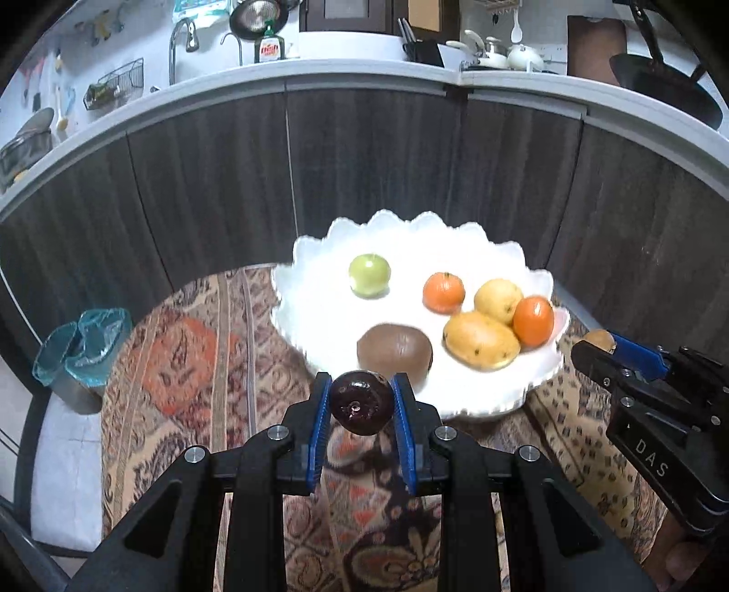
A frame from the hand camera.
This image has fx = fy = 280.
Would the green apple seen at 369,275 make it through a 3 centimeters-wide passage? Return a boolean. false
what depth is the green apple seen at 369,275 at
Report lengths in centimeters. Approximately 29.6 centimeters.
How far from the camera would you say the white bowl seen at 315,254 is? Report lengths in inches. I'd say 12.1 inches.
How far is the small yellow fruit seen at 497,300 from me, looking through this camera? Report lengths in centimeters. Its depth is about 24.7 centimeters.
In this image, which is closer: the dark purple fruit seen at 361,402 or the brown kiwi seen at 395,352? Closer: the dark purple fruit
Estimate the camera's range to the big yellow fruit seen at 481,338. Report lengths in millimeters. The big yellow fruit seen at 481,338 sits about 228 millimeters away.
